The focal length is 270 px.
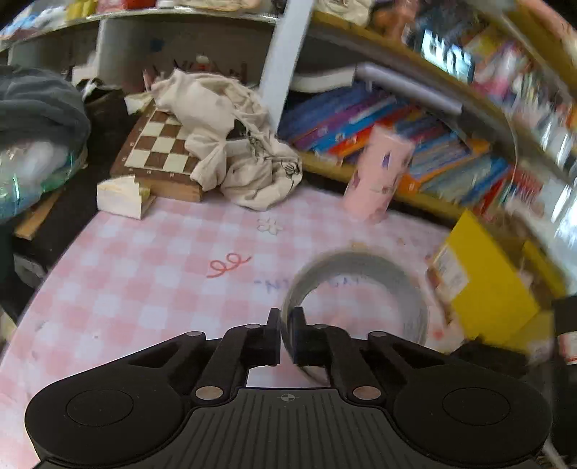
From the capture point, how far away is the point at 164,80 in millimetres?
349

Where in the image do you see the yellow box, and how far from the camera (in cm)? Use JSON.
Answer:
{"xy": [483, 289], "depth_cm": 30.6}

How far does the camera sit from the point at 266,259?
0.337 metres

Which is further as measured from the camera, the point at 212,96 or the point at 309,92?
the point at 309,92

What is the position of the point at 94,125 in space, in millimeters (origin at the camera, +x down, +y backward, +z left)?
(-197, -312, 312)

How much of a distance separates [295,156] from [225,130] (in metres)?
0.141

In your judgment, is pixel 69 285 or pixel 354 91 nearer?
pixel 69 285

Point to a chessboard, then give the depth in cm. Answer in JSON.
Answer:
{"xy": [159, 148], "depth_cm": 34.8}

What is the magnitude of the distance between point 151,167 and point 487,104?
66.4cm

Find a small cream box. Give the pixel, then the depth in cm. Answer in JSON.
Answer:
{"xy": [123, 196], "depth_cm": 30.6}

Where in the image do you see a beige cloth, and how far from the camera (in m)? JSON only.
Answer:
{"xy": [231, 140], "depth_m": 0.357}

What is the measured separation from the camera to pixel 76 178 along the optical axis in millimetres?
291

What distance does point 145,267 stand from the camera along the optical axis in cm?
26.5

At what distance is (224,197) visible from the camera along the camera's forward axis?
41.0 cm

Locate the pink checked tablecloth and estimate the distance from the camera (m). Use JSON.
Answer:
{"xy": [144, 274], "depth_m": 0.258}

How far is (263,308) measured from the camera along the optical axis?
27.8cm

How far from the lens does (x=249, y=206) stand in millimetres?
404

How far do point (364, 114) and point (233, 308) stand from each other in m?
0.475

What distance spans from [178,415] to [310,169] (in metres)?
0.516

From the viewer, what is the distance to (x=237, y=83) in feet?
1.294

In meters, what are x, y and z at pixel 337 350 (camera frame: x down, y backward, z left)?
(0.033, -0.082, -0.016)

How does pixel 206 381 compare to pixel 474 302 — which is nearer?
pixel 206 381

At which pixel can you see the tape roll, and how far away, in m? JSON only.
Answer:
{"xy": [364, 265], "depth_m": 0.150}
